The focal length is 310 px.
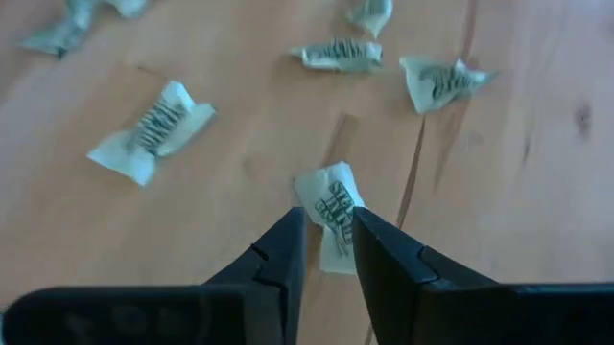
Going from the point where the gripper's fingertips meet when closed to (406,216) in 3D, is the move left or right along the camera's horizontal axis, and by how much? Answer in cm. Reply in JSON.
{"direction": "right", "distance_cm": 3.8}

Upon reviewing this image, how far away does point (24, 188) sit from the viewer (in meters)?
0.148

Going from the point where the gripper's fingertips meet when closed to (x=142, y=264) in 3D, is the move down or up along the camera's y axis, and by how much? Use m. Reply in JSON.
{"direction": "down", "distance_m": 0.023}

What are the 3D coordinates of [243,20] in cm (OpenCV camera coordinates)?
(-3.7, -9.2, 18.9)

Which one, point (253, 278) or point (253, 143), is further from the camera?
point (253, 143)

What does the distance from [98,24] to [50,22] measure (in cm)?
2.8

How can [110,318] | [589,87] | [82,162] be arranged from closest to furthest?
[110,318] < [82,162] < [589,87]

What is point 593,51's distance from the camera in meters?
0.186

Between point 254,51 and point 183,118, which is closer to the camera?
point 183,118

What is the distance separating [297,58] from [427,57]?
76 millimetres

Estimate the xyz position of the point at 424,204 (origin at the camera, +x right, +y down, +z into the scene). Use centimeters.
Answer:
(5.8, 1.6, 15.0)

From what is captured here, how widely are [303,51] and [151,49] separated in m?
0.089

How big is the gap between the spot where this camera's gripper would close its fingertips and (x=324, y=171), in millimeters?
46

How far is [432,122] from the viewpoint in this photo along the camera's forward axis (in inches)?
6.54

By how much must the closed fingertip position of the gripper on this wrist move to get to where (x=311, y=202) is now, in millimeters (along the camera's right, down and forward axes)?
(-7, -4, 37)

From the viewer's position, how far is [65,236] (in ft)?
0.461

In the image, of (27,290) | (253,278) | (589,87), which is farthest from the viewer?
(589,87)

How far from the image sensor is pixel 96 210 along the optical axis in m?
0.145

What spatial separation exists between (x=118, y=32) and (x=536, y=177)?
0.805 feet

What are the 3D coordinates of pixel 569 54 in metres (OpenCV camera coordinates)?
(0.158, -0.070, 0.185)

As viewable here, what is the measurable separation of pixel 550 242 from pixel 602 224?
0.094 feet

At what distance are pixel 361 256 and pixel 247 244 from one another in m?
0.063

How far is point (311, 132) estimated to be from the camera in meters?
0.163

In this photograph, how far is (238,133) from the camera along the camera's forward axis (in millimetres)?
162

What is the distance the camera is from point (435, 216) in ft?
0.485

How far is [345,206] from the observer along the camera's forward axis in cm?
13.8

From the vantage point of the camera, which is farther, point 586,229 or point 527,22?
point 527,22
